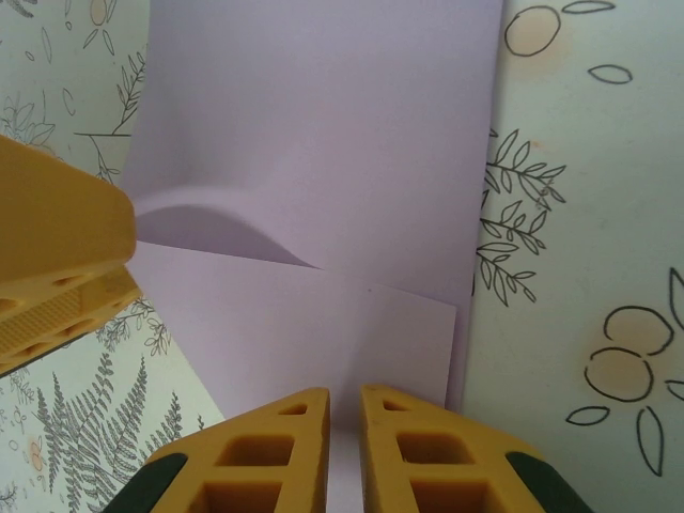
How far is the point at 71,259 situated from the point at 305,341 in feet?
0.17

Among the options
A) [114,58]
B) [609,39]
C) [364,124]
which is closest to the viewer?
[609,39]

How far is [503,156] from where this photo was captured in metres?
0.07

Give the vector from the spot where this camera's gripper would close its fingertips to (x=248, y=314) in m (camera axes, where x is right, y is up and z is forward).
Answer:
(-0.025, 0.019, 0.016)

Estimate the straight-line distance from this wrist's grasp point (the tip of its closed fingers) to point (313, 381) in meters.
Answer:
0.01

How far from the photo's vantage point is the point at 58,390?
176 millimetres

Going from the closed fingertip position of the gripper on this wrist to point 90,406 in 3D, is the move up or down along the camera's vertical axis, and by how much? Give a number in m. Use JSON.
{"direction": "down", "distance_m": 0.025}

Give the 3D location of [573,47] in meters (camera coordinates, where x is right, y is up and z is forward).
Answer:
(0.037, 0.034, 0.067)

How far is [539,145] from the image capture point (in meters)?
0.07

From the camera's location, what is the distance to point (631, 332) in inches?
2.64

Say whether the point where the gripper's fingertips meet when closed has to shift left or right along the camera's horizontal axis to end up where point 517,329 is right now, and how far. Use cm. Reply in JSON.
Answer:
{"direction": "right", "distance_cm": 3.1}

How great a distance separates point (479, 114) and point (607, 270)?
34 mm

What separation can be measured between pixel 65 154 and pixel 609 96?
169 millimetres

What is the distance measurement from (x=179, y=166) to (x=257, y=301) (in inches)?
1.82

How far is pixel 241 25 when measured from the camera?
103 millimetres

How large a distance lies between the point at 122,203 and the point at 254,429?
0.06 meters

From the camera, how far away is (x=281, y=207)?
101 millimetres

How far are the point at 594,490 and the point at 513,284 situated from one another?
0.04 metres

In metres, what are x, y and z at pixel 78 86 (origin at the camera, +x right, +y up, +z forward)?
(-0.091, 0.059, 0.144)

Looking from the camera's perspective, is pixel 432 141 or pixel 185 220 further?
pixel 185 220

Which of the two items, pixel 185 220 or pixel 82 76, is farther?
pixel 82 76

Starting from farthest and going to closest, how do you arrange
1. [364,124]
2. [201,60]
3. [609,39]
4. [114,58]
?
[114,58]
[201,60]
[364,124]
[609,39]

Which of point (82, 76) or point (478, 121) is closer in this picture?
point (478, 121)

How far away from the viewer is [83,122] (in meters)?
0.14

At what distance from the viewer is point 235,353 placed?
0.372 ft

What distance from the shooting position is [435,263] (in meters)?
0.08

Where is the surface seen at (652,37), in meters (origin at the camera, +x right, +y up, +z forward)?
(0.046, 0.032, 0.062)
